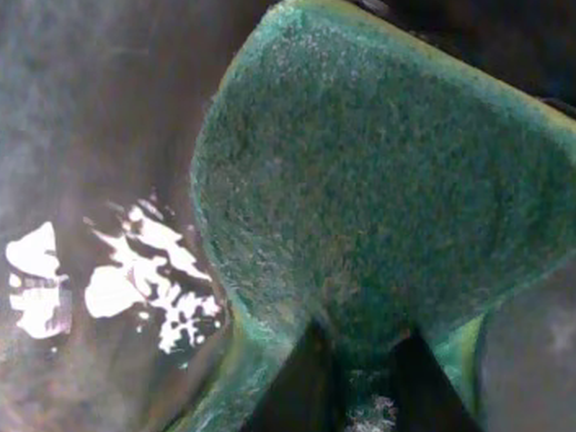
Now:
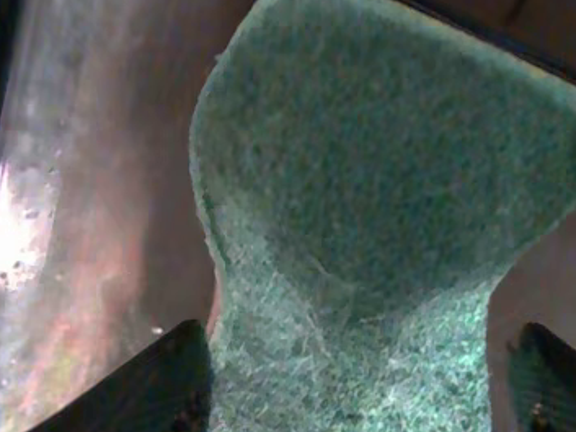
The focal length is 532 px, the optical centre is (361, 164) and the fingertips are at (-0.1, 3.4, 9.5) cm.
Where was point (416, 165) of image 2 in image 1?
[425, 217]
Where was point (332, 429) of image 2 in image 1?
out of view
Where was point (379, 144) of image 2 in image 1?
[385, 193]
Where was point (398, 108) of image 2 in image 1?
[408, 155]
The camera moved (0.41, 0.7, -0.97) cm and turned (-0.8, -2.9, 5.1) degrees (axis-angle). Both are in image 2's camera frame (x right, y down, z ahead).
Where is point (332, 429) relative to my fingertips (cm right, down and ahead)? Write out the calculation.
In image 1: out of view, so can't triangulate
Depth by eye: about 10.6 cm
Right of the camera = (x - centre x) * depth / focal length = (332 - 361) * 10.6 / 532 = -0.6 cm
Down from the camera = (y - centre y) * depth / focal length = (429 - 164) * 10.6 / 532 = 5.3 cm
Offset = (right, down, depth) - fingertips = (-0.6, 5.3, 10.6) - (-0.1, 3.4, 9.5) = (-0.5, 1.9, 1.1) cm
Between the fingers? no
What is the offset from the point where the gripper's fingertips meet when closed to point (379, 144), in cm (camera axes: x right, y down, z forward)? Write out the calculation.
In image 1: (385, 193)
Lens distortion: small
Without the rotation = (385, 193) rotated by (0.8, 2.9, -5.1) degrees = (414, 182)
Parallax in y = 182 - 144 = 38 px
Pixels from centre = 182 - 164 = 18 px
Depth = (focal length * move down - pixels from centre * move ahead) / parallax = (532 * 0.7 - 18 * (-0.97)) / 38 = (372.4 - (-17.46)) / 38 = 389.86 / 38 = 10.3 cm
Right of the camera = (x - centre x) * depth / focal length = (379 - 361) * 10.3 / 532 = 0.3 cm
Down from the camera = (y - centre y) * depth / focal length = (144 - 164) * 10.3 / 532 = -0.4 cm
Offset = (right, down, depth) - fingertips = (0.3, -0.4, 10.3) - (-0.1, 3.4, 9.5) = (0.4, -3.8, 0.8) cm
Between the fingers? no
